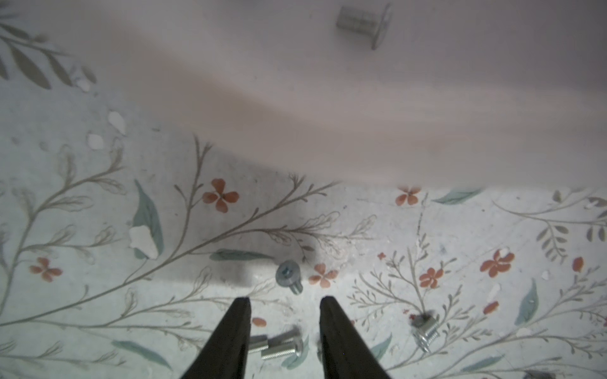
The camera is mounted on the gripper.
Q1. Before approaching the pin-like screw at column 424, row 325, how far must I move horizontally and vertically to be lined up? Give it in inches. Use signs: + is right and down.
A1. [2.9, 1.1]

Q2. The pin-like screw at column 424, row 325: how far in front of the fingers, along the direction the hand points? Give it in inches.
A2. 0.4

